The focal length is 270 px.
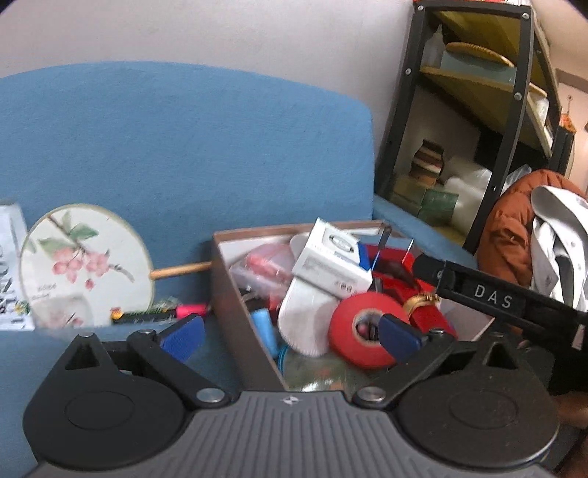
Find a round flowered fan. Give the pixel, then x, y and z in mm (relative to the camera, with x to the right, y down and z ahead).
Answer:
[83,263], at (-258, 17, 270)

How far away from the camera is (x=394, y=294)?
11.12 inches

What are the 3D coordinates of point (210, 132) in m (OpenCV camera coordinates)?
(-0.103, -0.151, 0.321)

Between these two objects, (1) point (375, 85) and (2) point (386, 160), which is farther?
(2) point (386, 160)

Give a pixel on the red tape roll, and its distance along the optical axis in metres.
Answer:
(362, 333), 0.220 metres

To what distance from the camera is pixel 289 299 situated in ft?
0.789

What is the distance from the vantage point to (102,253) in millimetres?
281

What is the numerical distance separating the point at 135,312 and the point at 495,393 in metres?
0.385

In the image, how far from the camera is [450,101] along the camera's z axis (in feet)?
2.024

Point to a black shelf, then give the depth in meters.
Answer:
[474, 121], 0.720 meters

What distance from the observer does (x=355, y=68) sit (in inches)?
18.23

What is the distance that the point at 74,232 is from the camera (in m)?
0.253

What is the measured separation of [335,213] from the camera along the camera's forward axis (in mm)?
447

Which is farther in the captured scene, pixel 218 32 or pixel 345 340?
pixel 218 32

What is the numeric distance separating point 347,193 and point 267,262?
235 mm

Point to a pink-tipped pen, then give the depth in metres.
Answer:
(162,313), 0.330 metres

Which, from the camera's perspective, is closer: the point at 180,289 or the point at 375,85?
the point at 180,289

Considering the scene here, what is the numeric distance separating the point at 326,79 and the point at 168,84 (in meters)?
0.307

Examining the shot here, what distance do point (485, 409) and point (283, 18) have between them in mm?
540

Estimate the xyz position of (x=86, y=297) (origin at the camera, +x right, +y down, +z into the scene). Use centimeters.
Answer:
(-26.7, 6.3, 28.3)

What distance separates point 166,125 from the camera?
11.41 inches

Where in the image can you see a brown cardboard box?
(235,291)
